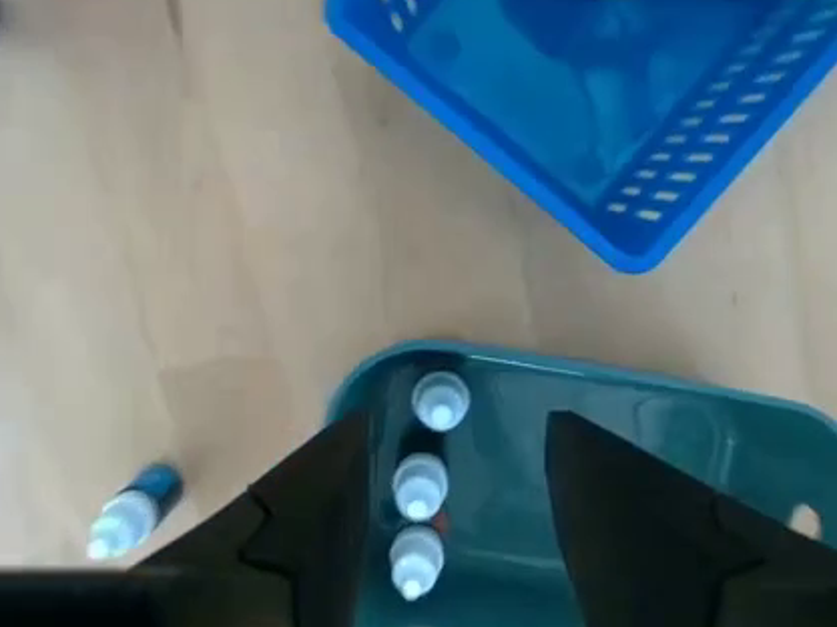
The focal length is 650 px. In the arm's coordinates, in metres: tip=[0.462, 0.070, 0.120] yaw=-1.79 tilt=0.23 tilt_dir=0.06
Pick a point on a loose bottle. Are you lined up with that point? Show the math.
Loose bottle: pixel (137, 509)
Going straight down, the gripper lands at: (457, 330)
Gap right in the image: about -0.108 m
Gap up in the image: about -0.058 m
Image right, in the arm's axes = (cos(yaw), sin(yaw)) = (cos(-1.79), sin(-1.79)) = (-0.217, -0.976)
Image up, in the arm's axes = (-sin(yaw), cos(yaw)) = (0.976, -0.217)
Move = gap right * image right + gap up * image up = -0.108 * (-0.217, -0.976) + (-0.058) * (0.976, -0.217) = (-0.033, 0.118) m
Target = tip + move = (0.462, 0.070) + (-0.033, 0.118) = (0.429, 0.188) m
Length of the move = sqrt((-0.033)^2 + 0.118^2) = 0.123 m
Lined up (within 0.02 m)? 0.123 >= 0.02, so no
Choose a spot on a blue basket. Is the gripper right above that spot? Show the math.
Blue basket: pixel (649, 151)
Going straight down, the gripper lands at: (457, 330)
Gap right in the image: about 0.064 m
Gap up in the image: about 0.062 m
Image right, in the arm's axes = (cos(yaw), sin(yaw)) = (cos(-1.79), sin(-1.79)) = (-0.217, -0.976)
Image up, in the arm's axes = (-sin(yaw), cos(yaw)) = (0.976, -0.217)
Move = gap right * image right + gap up * image up = 0.064 * (-0.217, -0.976) + 0.062 * (0.976, -0.217) = (0.047, -0.076) m
Target = tip + move = (0.462, 0.070) + (0.047, -0.076) = (0.509, -0.006) m
Length of the move = sqrt(0.047^2 + (-0.076)^2) = 0.089 m
Lined up (within 0.02 m)? 0.089 >= 0.02, so no
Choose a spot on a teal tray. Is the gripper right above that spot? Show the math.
Teal tray: pixel (809, 473)
Going straight down, the gripper lands at: (457, 330)
Gap right in the image: about 0.109 m
Gap up in the image: about -0.038 m
Image right, in the arm's axes = (cos(yaw), sin(yaw)) = (cos(-1.79), sin(-1.79)) = (-0.217, -0.976)
Image up, in the arm's axes = (-sin(yaw), cos(yaw)) = (0.976, -0.217)
Move = gap right * image right + gap up * image up = 0.109 * (-0.217, -0.976) + (-0.038) * (0.976, -0.217) = (-0.061, -0.098) m
Target = tip + move = (0.462, 0.070) + (-0.061, -0.098) = (0.401, -0.028) m
Length of the move = sqrt((-0.061)^2 + (-0.098)^2) = 0.115 m
Lined up (within 0.02 m)? 0.115 >= 0.02, so no
